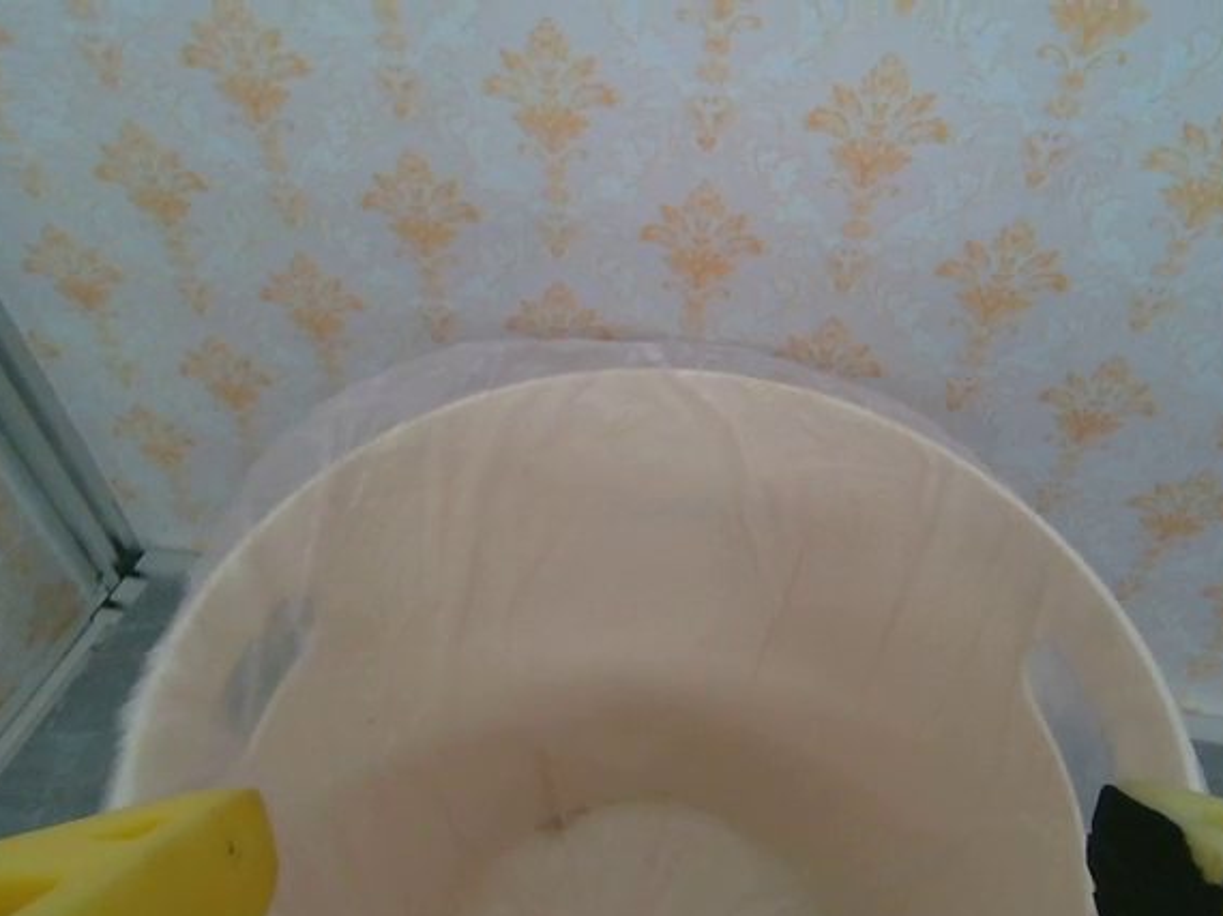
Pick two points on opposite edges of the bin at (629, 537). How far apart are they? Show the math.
Physical size ~ 25.9 cm
Edge pixels: (131, 699), (1172, 699)
Apparent size = 1172 - 131 = 1041 px
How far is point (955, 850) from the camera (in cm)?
31.9
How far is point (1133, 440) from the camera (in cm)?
44.7
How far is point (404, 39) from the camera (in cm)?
36.4
